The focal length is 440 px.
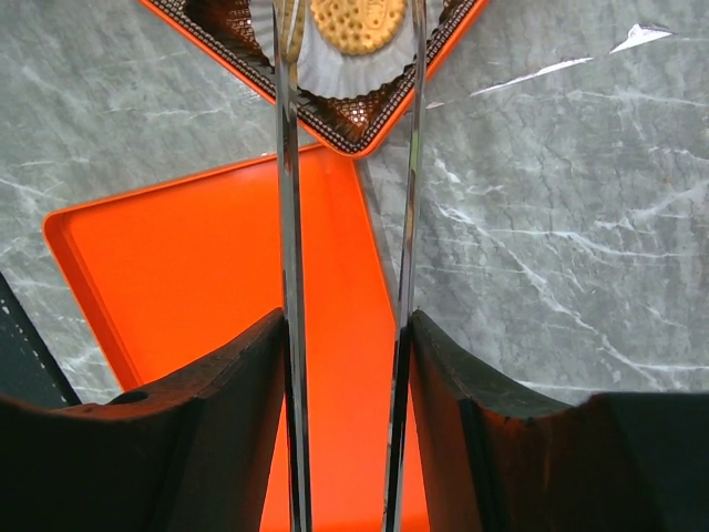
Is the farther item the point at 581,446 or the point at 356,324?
the point at 356,324

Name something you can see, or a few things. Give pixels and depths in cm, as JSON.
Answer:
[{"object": "white paper cup", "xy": [343, 74], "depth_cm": 22.2}, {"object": "orange cookie", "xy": [355, 22], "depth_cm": 21.2}]

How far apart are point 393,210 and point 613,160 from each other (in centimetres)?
12.4

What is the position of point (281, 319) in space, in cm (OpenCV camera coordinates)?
(-2.5, 1.7, 13.5)

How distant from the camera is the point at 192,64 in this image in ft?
0.785

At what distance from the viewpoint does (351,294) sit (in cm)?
28.0

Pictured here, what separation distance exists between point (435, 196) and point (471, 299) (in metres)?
0.070

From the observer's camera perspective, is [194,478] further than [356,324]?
No

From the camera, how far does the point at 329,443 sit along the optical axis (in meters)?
0.326

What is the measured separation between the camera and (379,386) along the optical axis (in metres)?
0.303

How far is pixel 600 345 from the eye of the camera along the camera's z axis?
279mm

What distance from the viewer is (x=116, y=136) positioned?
25.8 centimetres

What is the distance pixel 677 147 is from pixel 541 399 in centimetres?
22.8

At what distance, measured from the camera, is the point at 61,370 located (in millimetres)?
328

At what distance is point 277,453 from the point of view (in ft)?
1.108

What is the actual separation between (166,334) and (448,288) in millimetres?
196

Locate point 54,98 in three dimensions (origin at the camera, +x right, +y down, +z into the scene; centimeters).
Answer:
(-18.1, -9.7, 25.3)

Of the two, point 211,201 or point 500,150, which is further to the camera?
point 211,201
